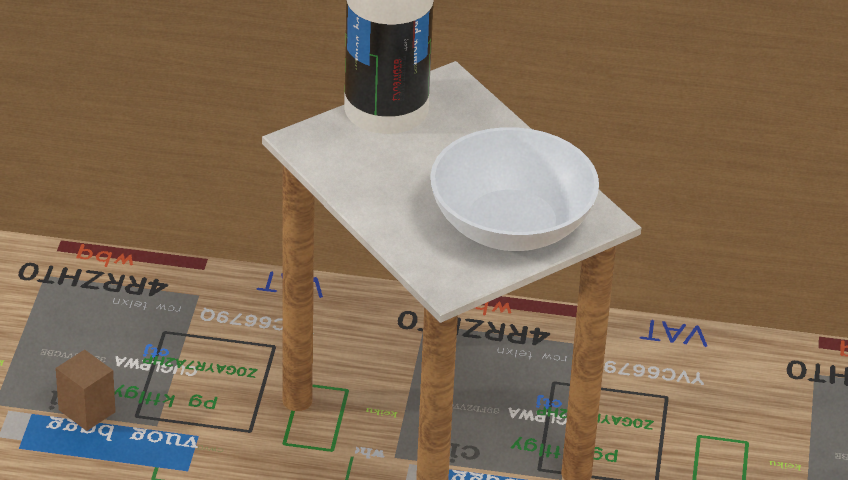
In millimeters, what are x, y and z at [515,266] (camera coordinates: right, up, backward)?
(59, -17, -1770)

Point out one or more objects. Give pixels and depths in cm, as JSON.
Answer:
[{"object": "block", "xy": [85, 390], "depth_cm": 195.8}]

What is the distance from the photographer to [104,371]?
1971mm

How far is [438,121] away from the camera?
1881mm

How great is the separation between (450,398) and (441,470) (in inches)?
2.55

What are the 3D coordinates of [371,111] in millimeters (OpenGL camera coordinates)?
(-36, 87, -1858)

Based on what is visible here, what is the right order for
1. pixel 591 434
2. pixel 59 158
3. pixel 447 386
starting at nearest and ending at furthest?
pixel 447 386 → pixel 591 434 → pixel 59 158

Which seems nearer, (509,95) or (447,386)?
(447,386)

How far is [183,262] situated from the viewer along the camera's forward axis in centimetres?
212.7

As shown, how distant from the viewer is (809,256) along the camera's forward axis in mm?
3328

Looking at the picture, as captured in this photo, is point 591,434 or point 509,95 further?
point 509,95

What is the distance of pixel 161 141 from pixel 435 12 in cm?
45.3

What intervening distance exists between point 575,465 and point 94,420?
0.350m

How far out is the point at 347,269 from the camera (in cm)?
328.1

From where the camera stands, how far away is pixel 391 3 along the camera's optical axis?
5.899 feet

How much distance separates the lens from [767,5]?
3719mm

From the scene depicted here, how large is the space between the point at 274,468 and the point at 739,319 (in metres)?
1.364

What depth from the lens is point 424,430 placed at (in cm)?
182.6
